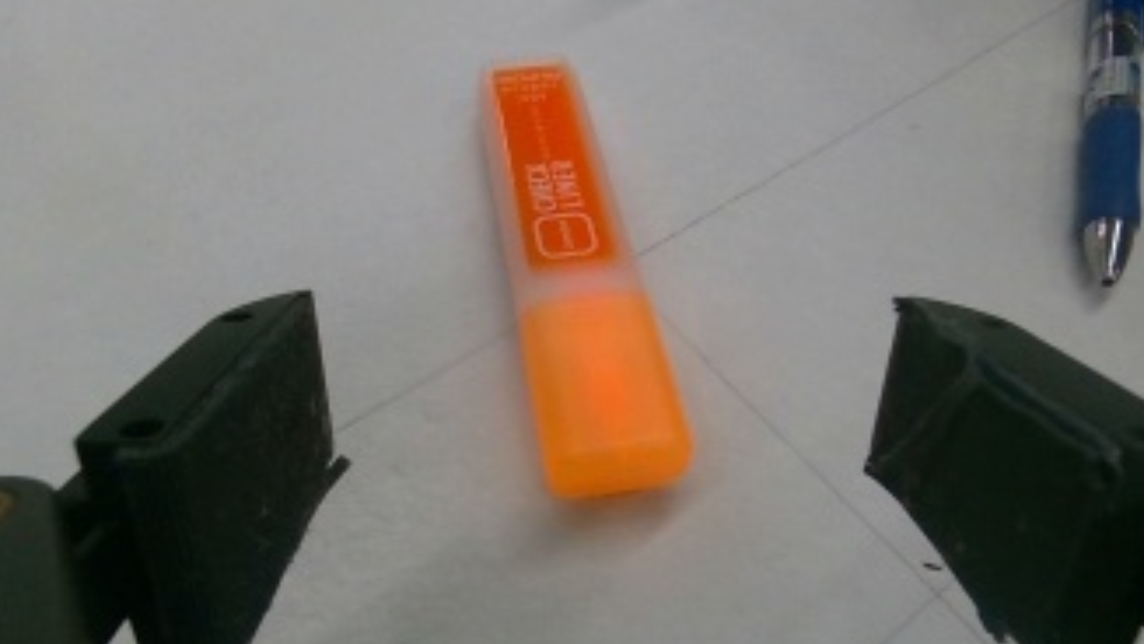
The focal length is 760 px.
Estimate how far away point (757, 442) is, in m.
0.150
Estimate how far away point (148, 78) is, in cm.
19.9
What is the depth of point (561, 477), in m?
0.130
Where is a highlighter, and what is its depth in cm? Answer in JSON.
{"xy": [592, 292], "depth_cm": 14.6}
